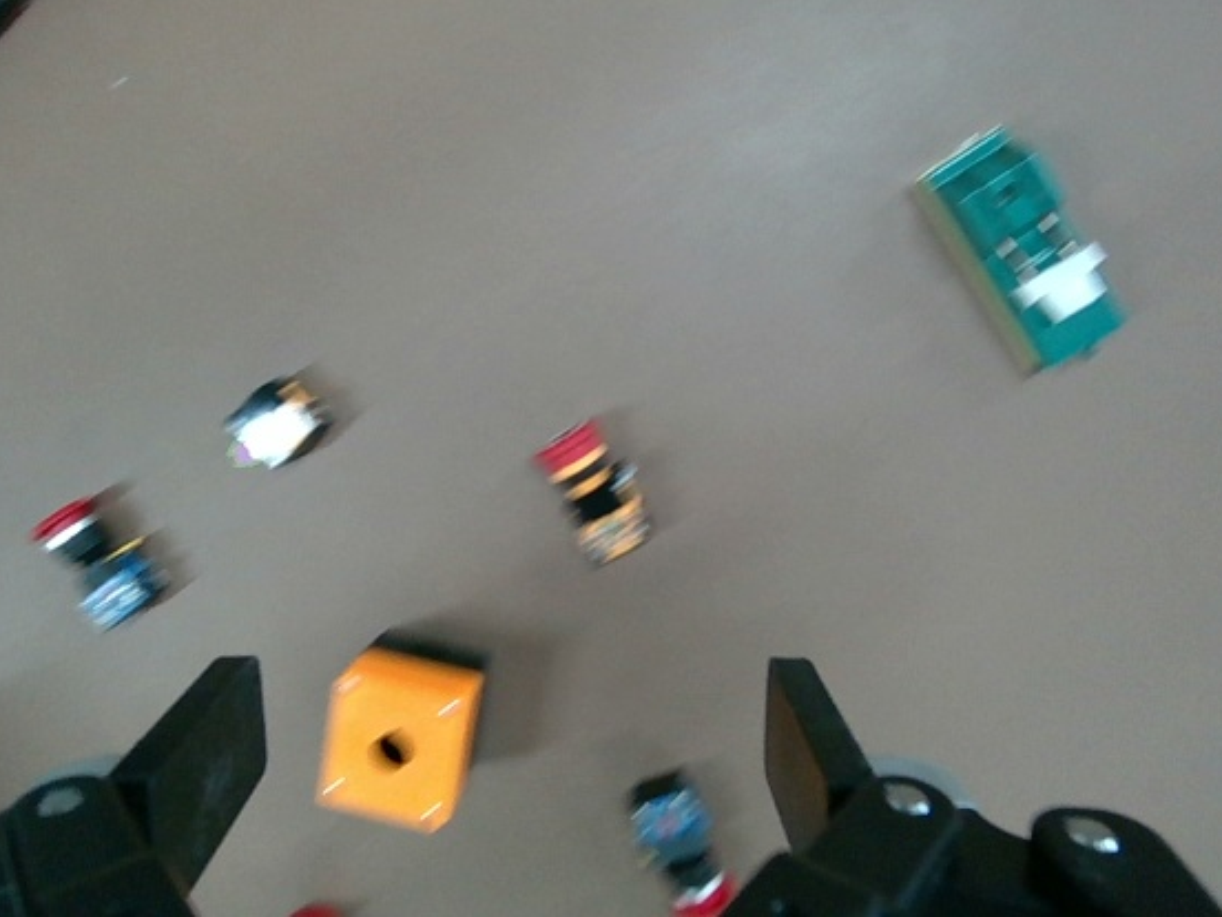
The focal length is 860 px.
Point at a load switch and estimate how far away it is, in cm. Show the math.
Pixel: (1021, 251)
Opposite edges: (961, 149), (1088, 352)
Apparent size = √((1088 - 961)² + (352 - 149)²) = 239 px
Physical size ≈ 12.1 cm
Distance = focal length · physical size / apparent size = 860 · 12.1 / 239 = 43.5 cm
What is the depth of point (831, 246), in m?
0.470
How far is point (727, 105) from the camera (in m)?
0.469
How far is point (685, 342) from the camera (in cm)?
48.6
